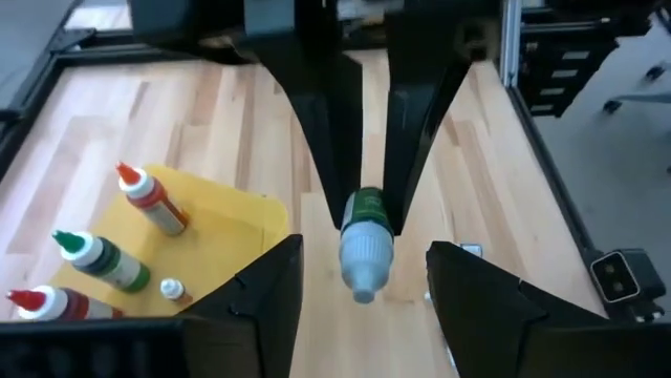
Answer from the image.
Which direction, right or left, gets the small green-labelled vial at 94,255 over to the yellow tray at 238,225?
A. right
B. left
A

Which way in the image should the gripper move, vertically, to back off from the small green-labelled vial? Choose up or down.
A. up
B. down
A

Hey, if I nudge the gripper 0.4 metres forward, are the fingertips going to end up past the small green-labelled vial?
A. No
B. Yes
B

